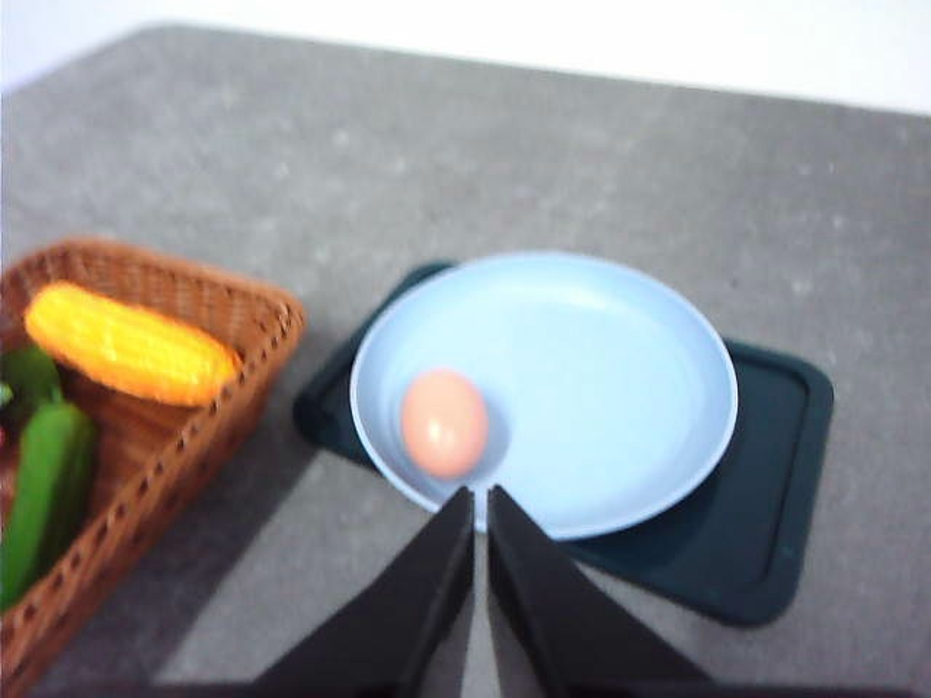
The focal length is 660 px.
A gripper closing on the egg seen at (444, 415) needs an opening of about 4.2 centimeters.
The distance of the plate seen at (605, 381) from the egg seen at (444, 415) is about 10.5 centimeters.
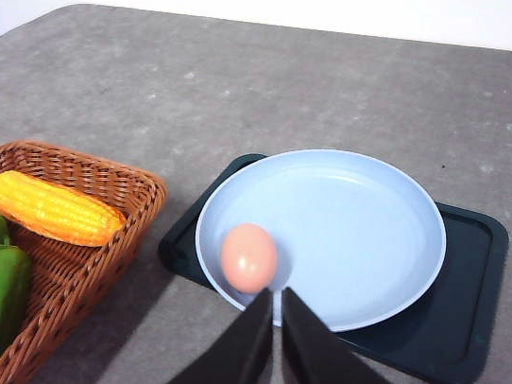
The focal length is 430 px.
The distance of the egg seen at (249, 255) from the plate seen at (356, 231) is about 10.7 centimeters.
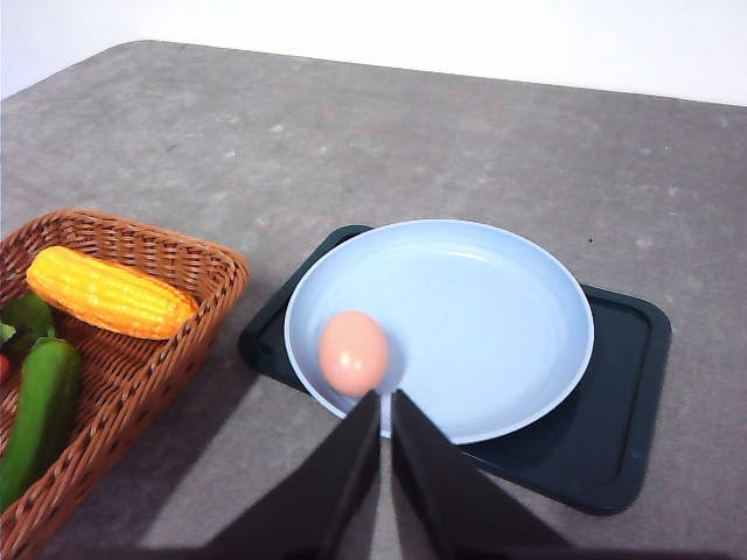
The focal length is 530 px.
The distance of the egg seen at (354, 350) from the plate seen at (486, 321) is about 10.6 centimeters.
